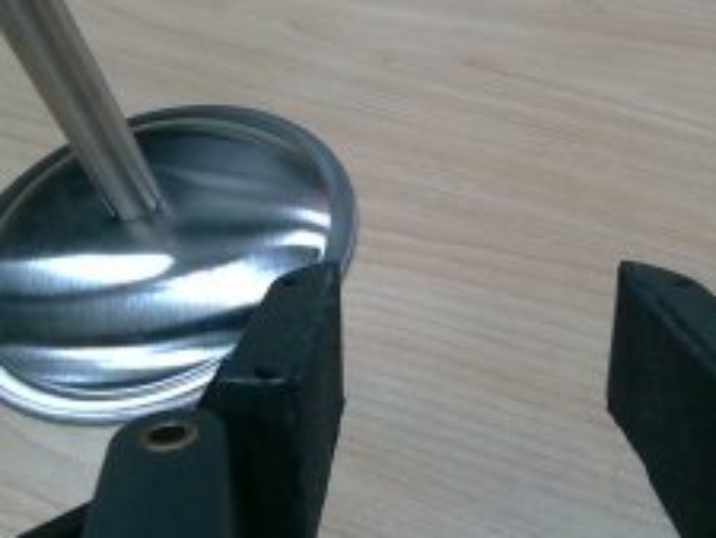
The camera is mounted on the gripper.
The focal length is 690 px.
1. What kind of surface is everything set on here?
It is a pale surface with a light wood grain.
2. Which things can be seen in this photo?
A silver metal pole on a round metal base, and two black gripper jaws, are in view over a wooden surface.
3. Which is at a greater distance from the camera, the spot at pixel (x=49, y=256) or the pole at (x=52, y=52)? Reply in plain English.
Farther: the spot at pixel (x=49, y=256)
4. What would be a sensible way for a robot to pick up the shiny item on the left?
Close the jaws around its slim upright part and lift it steadily, keeping it balanced.
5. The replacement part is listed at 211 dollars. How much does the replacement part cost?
211 dollars
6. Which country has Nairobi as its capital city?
Nairobi is the capital of Kenya.
